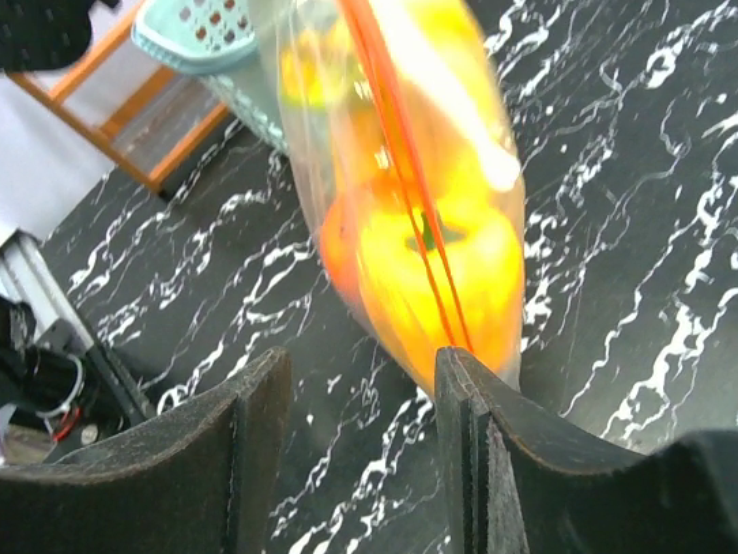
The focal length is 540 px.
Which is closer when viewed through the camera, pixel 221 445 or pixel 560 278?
pixel 221 445

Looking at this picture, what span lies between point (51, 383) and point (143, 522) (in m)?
0.546

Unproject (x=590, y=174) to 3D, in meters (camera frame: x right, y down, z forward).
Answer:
(0.183, -0.084, 0.438)

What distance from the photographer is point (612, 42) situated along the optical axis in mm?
494

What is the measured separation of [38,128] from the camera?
70.8cm

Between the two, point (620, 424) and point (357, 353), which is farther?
point (357, 353)

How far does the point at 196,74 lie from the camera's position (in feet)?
1.421

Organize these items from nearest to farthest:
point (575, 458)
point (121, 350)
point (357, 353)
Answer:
1. point (575, 458)
2. point (357, 353)
3. point (121, 350)

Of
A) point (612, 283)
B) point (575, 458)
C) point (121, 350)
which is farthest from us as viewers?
point (121, 350)

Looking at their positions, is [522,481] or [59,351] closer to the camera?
[522,481]

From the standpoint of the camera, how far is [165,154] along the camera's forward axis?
2.291 ft

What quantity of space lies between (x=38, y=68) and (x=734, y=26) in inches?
20.73

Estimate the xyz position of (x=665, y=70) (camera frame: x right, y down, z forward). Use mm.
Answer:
(257, -179, 456)

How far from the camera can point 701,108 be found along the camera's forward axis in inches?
16.70

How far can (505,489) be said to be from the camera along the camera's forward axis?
0.079 meters

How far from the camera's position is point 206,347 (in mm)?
522

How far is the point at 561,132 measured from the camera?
1.540 feet

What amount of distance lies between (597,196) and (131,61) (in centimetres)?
63.5

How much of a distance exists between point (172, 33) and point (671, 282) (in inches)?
19.95

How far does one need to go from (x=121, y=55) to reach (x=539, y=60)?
0.542 metres

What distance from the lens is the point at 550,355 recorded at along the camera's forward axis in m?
0.381

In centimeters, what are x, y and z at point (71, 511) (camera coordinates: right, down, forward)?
(-2.9, 2.3, 5.3)

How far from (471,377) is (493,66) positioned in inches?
19.75
